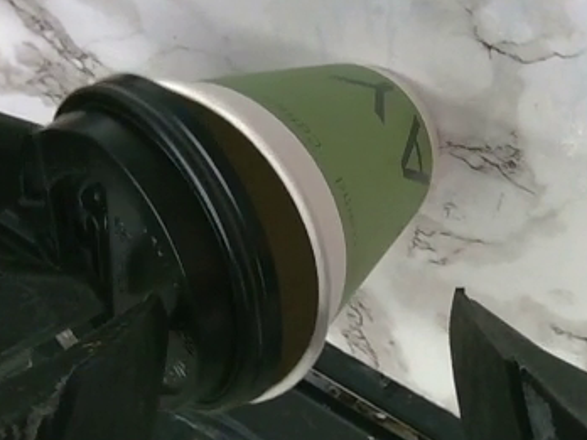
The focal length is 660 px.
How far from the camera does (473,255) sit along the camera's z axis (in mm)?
247

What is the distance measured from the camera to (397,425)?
30.3 centimetres

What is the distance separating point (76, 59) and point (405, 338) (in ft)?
0.668

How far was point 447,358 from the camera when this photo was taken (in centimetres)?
26.9

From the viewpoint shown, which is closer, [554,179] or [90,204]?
[90,204]

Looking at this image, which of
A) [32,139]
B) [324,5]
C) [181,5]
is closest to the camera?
[32,139]

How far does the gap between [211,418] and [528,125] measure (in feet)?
0.777

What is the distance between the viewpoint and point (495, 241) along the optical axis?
0.240 meters

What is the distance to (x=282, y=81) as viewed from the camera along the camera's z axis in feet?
0.600

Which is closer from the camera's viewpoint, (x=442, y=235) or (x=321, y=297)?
(x=321, y=297)

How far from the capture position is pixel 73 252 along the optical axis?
0.534ft

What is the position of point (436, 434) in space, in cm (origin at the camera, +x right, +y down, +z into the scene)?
(6.4, 9.6, 29.1)

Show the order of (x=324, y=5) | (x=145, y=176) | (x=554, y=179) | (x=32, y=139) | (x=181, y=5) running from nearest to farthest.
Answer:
(x=145, y=176)
(x=32, y=139)
(x=554, y=179)
(x=324, y=5)
(x=181, y=5)

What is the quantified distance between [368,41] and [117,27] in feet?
0.414

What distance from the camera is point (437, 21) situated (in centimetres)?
22.4

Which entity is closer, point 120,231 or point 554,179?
point 120,231

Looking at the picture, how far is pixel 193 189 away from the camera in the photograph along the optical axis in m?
0.140

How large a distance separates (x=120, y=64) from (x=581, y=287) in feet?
0.725

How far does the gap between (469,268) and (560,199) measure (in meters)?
0.045

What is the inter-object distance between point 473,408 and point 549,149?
4.98 inches

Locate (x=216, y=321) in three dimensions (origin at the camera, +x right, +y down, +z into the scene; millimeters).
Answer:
(-16, 22, 143)

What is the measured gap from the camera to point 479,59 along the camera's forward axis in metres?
0.221

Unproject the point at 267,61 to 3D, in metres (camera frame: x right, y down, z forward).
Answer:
(-0.010, -0.063, 0.267)
